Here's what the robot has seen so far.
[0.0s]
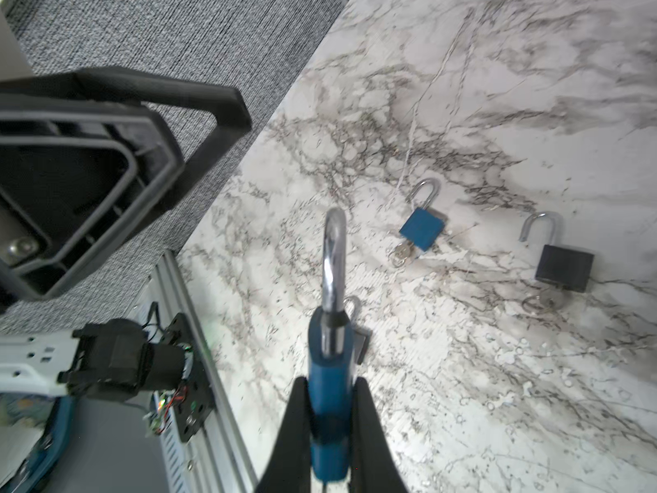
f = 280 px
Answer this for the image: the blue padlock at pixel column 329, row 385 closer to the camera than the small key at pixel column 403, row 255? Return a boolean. true
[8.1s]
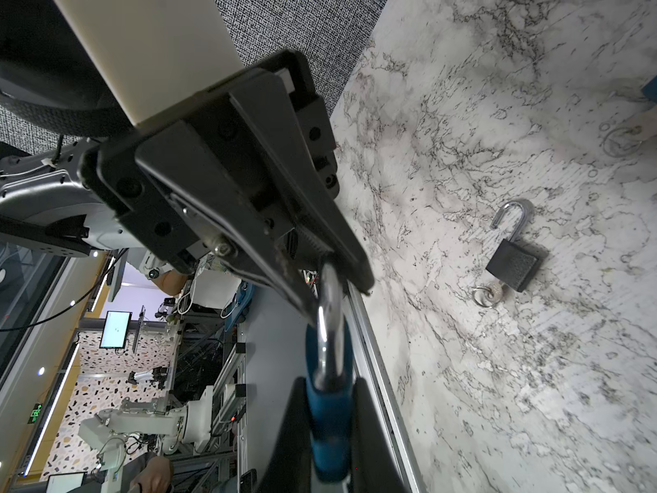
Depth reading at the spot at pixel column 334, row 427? 7.7cm
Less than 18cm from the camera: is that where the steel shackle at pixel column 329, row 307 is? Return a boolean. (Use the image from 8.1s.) true
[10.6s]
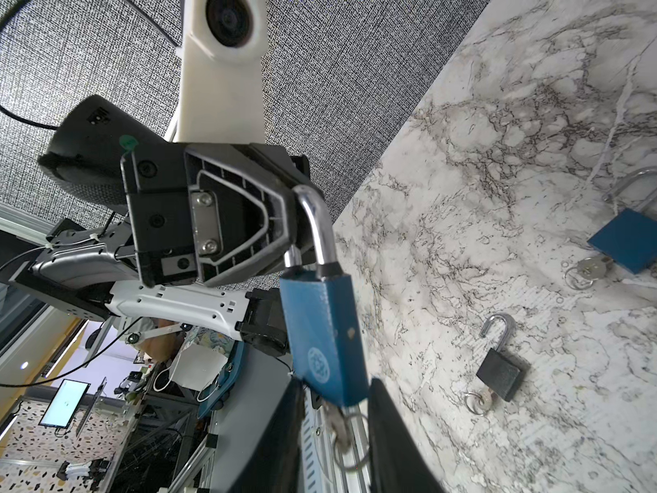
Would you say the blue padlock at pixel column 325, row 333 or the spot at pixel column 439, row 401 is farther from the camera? the spot at pixel column 439, row 401
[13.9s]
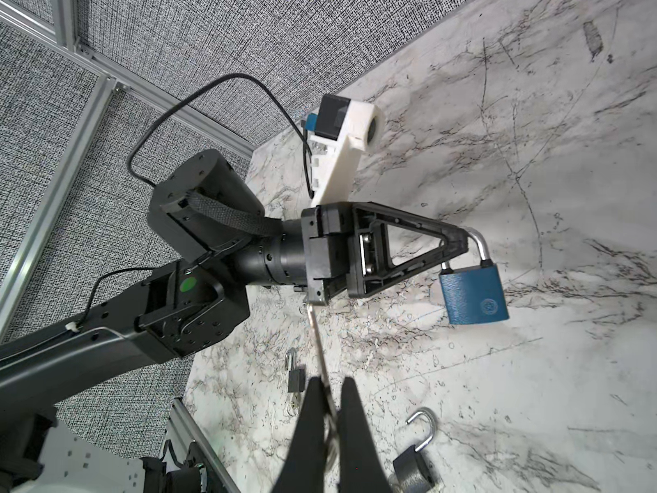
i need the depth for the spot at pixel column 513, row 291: 23.8cm
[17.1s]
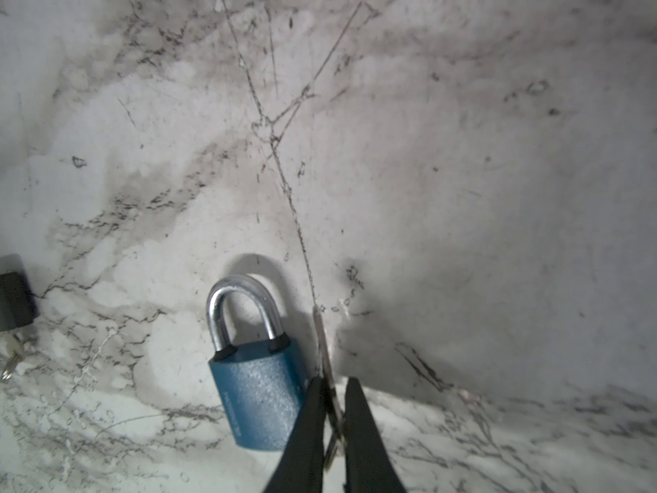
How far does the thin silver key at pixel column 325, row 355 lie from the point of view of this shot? 10.5cm
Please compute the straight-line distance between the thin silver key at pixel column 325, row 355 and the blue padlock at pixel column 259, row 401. 2.8cm
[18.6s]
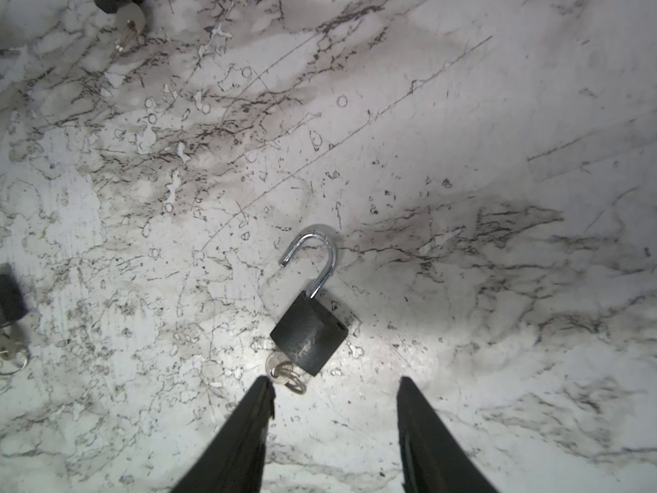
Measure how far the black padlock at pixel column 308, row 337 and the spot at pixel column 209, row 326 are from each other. 6.3cm
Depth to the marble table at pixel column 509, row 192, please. 13.0cm
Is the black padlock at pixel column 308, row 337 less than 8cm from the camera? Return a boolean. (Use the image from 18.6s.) false
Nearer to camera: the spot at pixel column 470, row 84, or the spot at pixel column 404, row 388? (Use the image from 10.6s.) the spot at pixel column 404, row 388
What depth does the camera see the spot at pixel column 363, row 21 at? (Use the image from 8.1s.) 53.8cm
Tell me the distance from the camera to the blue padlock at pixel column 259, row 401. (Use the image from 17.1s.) 10.2cm
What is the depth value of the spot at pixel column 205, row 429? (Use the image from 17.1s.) 13.7cm
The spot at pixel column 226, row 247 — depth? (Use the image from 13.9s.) 22.3cm
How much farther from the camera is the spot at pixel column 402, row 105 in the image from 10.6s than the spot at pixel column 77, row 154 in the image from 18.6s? 47.6cm
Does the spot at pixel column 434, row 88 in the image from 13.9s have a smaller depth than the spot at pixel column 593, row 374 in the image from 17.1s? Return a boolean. false
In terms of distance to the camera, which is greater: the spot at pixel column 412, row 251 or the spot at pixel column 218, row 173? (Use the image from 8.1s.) the spot at pixel column 412, row 251
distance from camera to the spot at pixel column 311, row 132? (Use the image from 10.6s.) 64.4cm
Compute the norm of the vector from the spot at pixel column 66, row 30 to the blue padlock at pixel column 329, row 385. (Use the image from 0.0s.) 67.4cm
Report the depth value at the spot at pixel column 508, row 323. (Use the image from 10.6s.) 25.1cm
